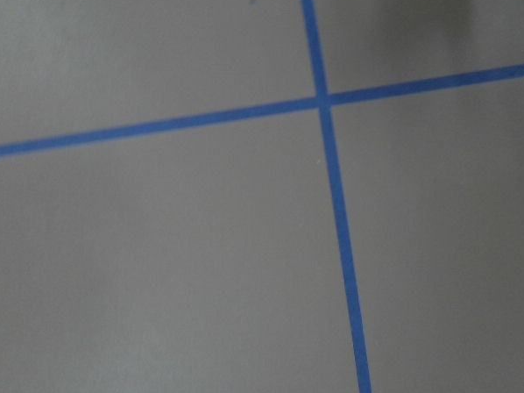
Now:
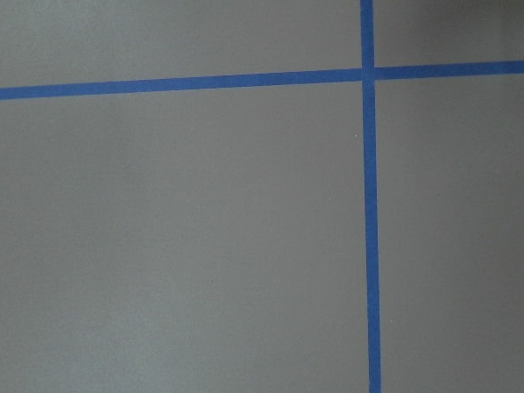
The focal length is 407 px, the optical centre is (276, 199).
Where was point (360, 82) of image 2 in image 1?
[317, 110]
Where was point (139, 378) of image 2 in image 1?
out of view
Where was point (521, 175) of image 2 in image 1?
[486, 184]
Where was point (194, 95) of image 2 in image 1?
[157, 138]
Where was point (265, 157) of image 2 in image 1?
[231, 192]
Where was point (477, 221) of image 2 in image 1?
[448, 233]
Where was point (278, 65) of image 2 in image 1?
[235, 101]
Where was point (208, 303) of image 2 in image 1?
[190, 343]
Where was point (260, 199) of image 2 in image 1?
[231, 234]
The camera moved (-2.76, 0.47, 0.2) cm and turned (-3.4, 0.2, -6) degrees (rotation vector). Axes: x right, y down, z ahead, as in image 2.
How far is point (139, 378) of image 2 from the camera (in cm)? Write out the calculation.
Same point in image 1: out of view, so can't triangulate
Depth ~ 36.4 cm
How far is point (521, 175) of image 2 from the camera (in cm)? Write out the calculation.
Same point in image 1: (486, 184)
Lens distortion: small
Corrected for the turn = (486, 184) rotated by (3.4, -0.2, 6) degrees = (486, 182)
Disparity in x = 486 - 521 = -35 px
Pixels from centre = 486 - 276 = 210 px
Depth = (focal length * move right - pixels from centre * move ahead) / disparity = (407 * (-2.76) - 210 * 0.2) / (-35) = (-1123.32 - 42) / (-35) = -1165.32 / (-35) = 33.3 cm
